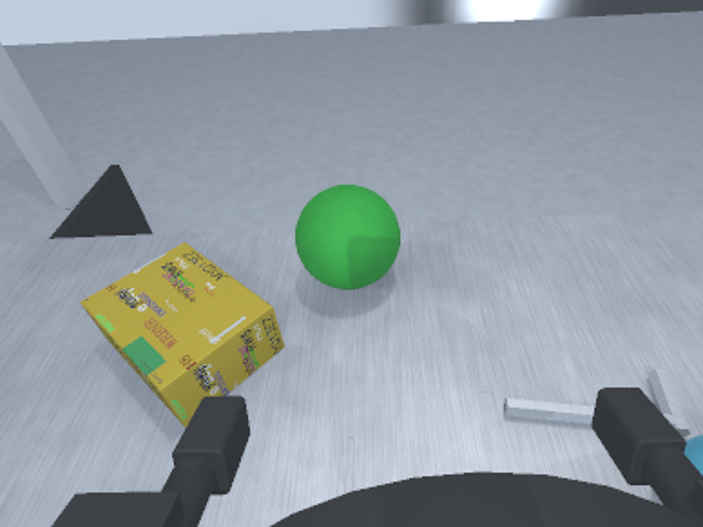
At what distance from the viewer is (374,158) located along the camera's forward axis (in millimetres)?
2278

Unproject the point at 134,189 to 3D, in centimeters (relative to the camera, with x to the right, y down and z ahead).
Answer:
(-104.6, -36.4, 222.9)

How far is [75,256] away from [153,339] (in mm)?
164

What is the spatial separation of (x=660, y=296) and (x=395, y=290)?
0.17m

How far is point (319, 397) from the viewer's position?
0.24 m

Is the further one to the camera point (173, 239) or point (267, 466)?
point (173, 239)

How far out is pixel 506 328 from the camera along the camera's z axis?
26.0 centimetres

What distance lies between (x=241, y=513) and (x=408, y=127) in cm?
250.1

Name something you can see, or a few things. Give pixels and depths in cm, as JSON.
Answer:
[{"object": "box", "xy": [185, 328], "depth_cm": 23.4}, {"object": "hex key", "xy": [584, 412], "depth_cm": 20.9}, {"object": "ball", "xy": [346, 236], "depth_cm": 25.0}]

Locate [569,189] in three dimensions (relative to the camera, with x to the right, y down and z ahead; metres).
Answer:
(0.996, -0.338, 1.943)

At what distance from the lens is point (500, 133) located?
2.38m

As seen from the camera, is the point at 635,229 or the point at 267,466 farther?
the point at 635,229

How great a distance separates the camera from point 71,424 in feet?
0.79

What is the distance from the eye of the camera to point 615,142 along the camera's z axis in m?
2.22

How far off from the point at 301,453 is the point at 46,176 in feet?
7.46

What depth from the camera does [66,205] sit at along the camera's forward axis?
212.7cm

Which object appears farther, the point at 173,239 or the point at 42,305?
the point at 173,239

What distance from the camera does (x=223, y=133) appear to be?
2621 mm
